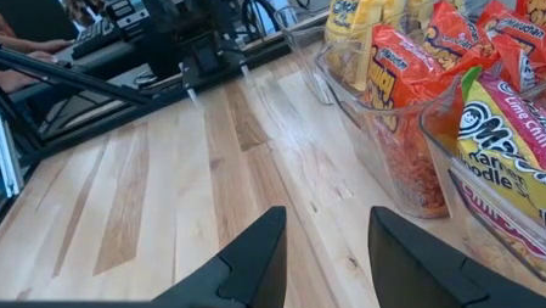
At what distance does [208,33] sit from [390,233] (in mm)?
683

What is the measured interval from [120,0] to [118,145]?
0.219 metres

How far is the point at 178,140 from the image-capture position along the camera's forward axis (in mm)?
571

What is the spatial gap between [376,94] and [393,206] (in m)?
0.095

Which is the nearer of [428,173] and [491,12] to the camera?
[428,173]

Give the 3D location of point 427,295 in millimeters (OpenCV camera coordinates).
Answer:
(28, 26, 69)

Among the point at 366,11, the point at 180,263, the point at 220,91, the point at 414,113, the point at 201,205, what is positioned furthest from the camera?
the point at 220,91

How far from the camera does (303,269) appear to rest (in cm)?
30.1

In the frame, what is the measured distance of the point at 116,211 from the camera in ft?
1.541

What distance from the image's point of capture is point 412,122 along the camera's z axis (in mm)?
271

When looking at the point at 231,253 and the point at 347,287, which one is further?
the point at 347,287

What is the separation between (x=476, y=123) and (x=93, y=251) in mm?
387

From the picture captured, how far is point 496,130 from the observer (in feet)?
0.611

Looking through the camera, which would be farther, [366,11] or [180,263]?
[366,11]

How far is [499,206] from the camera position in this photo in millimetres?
173

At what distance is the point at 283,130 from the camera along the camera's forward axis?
19.26 inches

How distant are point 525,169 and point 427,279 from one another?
121 mm

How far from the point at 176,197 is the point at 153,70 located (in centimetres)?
54.7

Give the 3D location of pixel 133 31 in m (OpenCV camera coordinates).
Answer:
(-0.198, -0.175, 0.567)

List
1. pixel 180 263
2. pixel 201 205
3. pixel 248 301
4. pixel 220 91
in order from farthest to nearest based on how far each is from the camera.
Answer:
pixel 220 91
pixel 201 205
pixel 180 263
pixel 248 301

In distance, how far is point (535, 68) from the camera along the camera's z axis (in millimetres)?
309

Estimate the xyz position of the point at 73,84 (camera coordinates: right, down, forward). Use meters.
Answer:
(-0.357, -0.124, 0.718)

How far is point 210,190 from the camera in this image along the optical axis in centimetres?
43.6
